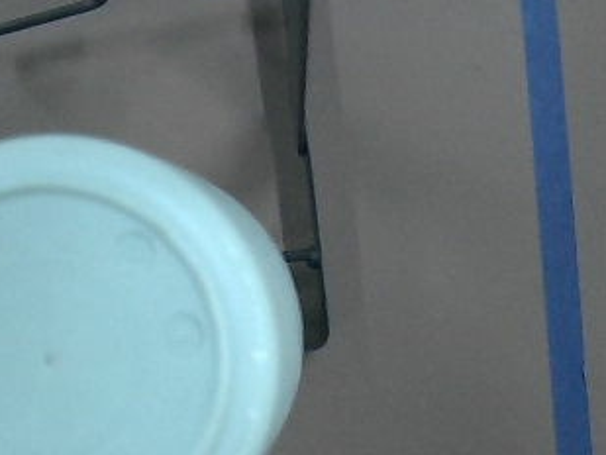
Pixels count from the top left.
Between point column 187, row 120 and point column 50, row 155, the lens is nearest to point column 50, row 155.
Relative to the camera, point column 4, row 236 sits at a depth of 11.2 cm.
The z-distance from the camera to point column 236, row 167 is 26.9 cm.
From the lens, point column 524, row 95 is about 27.6 cm away.
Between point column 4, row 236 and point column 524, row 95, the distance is 19.7 cm.
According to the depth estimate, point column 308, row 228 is 27.0 cm from the camera.
